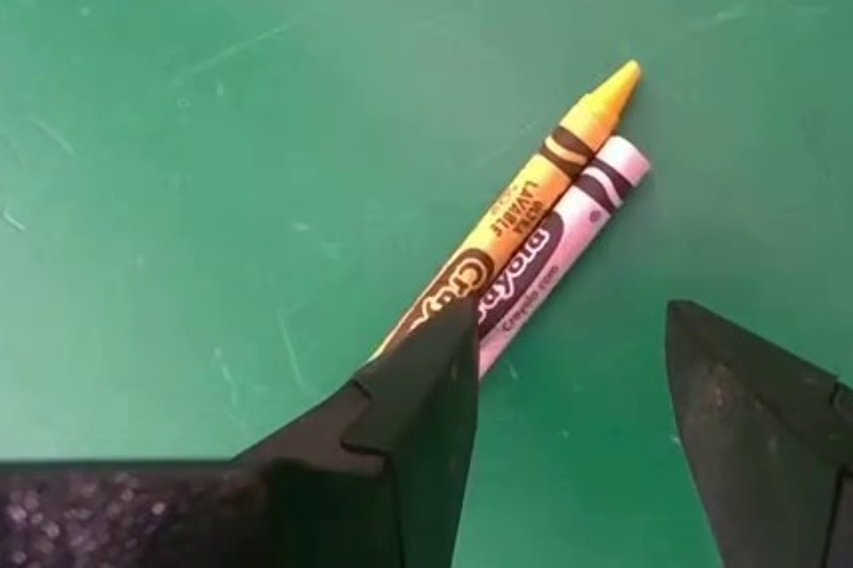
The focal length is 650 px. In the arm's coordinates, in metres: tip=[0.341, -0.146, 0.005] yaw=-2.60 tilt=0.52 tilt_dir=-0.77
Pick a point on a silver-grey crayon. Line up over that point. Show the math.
Silver-grey crayon: at (559, 250)
Spot straight below the gripper: (578, 326)
Gap right in the image ≈ -0.003 m
Gap up in the image ≈ 0.013 m
Image right, in the arm's axes = (cos(yaw), sin(yaw)) = (cos(-2.60), sin(-2.60)) = (-0.857, -0.516)
Image up, in the arm's axes = (-sin(yaw), cos(yaw)) = (0.516, -0.857)
Move = gap right · image right + gap up · image up = -0.003 · (-0.857, -0.516) + 0.013 · (0.516, -0.857) = (0.009, -0.010) m
Goal = tip + move = (0.341, -0.146) + (0.009, -0.010) = (0.350, -0.156) m
Length of the move = √(0.009² + (-0.010)²) = 0.013 m
Lined up already (within 0.02 m)? 0.013 < 0.02, so yes
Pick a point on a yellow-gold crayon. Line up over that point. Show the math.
Yellow-gold crayon: at (531, 210)
Spot straight below the gripper: (578, 326)
Gap right in the image ≈ -0.007 m
Gap up in the image ≈ 0.021 m
Image right, in the arm's axes = (cos(yaw), sin(yaw)) = (cos(-2.60), sin(-2.60)) = (-0.857, -0.516)
Image up, in the arm's axes = (-sin(yaw), cos(yaw)) = (0.516, -0.857)
Move = gap right · image right + gap up · image up = -0.007 · (-0.857, -0.516) + 0.021 · (0.516, -0.857) = (0.017, -0.014) m
Goal = tip + move = (0.341, -0.146) + (0.017, -0.014) = (0.358, -0.160) m
Length of the move = √(0.017² + (-0.014)²) = 0.022 m
Lined up already (within 0.02 m)? 0.022 ≥ 0.02, so no
